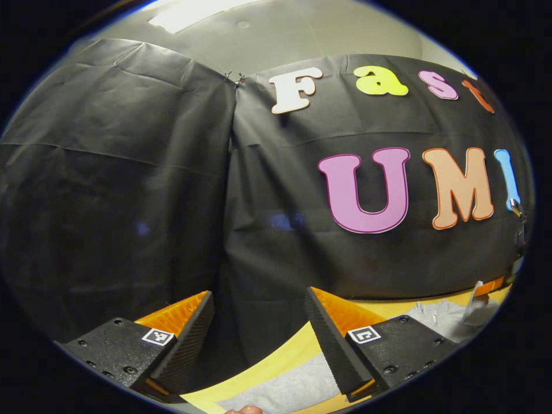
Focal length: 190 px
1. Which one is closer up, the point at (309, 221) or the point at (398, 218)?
the point at (398, 218)
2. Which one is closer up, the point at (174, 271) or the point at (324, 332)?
the point at (324, 332)
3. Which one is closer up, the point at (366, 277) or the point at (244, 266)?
the point at (366, 277)
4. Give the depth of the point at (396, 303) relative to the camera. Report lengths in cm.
about 50.4 centimetres
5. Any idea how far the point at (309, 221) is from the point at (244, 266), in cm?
about 33.6 centimetres
